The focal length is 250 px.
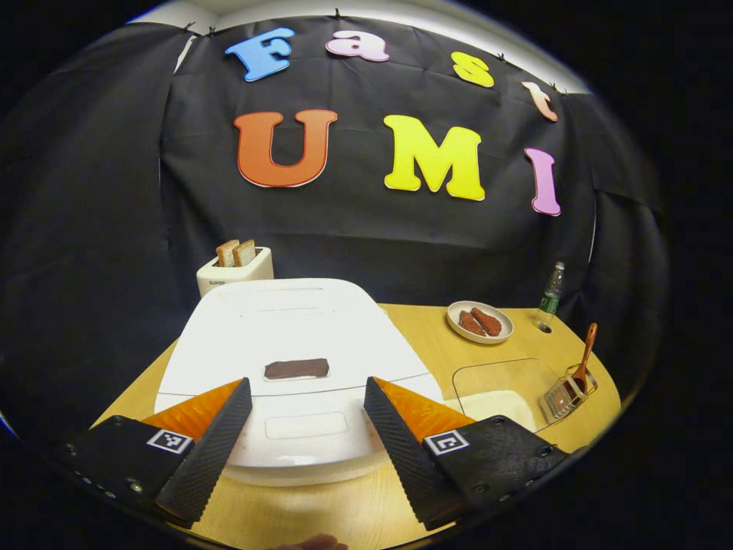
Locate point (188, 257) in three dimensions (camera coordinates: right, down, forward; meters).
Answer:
(-0.538, -0.067, 0.601)

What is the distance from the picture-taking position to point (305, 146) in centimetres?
54.1

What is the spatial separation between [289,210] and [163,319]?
0.58 meters

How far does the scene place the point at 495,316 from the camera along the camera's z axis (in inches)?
23.61

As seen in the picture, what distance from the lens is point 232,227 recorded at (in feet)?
1.85

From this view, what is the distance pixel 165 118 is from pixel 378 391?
36.54 inches

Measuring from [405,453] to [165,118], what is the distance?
0.95 metres

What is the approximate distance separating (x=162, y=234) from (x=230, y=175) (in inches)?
12.31

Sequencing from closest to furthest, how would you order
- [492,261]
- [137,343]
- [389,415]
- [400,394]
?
[389,415]
[400,394]
[137,343]
[492,261]

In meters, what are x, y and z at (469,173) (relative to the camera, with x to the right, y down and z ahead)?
(0.342, -0.353, 0.661)

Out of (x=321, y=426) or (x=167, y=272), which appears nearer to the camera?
(x=321, y=426)

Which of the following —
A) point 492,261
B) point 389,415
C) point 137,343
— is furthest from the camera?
point 492,261

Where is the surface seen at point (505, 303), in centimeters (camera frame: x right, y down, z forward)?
(56.0, 12.2, 85.0)

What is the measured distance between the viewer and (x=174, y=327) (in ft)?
2.06

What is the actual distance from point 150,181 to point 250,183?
0.34 meters

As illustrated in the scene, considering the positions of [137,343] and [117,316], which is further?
[137,343]

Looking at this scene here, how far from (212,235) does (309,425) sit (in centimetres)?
64.4

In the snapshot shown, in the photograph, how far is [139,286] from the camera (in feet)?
1.58

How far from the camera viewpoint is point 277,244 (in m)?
0.60

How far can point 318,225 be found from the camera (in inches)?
24.11

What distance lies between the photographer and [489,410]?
311 millimetres

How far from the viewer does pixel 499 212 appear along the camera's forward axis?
722mm

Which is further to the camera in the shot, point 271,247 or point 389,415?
point 271,247
